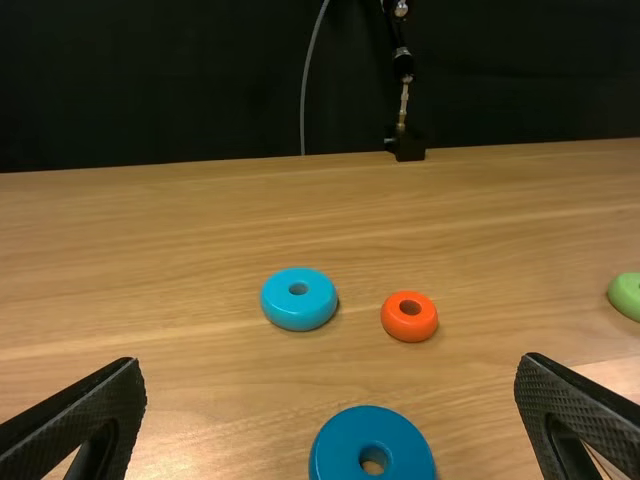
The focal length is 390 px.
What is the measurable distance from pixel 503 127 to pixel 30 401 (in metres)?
0.826

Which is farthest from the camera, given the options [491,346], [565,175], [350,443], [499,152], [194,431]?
[499,152]

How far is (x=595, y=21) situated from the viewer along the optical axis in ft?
2.290

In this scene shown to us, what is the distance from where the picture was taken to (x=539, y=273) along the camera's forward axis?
0.369 metres

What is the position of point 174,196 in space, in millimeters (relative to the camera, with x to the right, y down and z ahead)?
(-186, -52, 488)

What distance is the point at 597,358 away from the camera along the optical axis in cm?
28.4

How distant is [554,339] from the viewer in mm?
299

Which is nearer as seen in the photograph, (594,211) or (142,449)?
(142,449)

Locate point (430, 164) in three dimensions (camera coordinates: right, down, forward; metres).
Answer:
(0.162, -0.111, 0.593)

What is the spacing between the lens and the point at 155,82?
23.56 inches

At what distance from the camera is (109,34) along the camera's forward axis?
0.553 meters

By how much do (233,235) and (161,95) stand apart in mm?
334

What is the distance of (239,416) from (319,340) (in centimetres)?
8.0

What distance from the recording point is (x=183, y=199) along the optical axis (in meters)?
0.483

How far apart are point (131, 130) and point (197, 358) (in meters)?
0.486

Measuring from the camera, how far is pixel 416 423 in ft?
0.780

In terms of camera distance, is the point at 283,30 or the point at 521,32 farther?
the point at 521,32

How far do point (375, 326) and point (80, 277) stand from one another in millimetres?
266

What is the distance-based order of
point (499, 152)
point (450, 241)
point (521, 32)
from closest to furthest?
point (450, 241)
point (499, 152)
point (521, 32)

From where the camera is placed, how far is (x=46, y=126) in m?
0.594

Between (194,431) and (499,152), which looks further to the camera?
(499,152)

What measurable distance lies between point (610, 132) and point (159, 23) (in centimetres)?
88.9

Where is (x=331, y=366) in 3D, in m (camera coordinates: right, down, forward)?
(0.006, 0.090, 0.273)
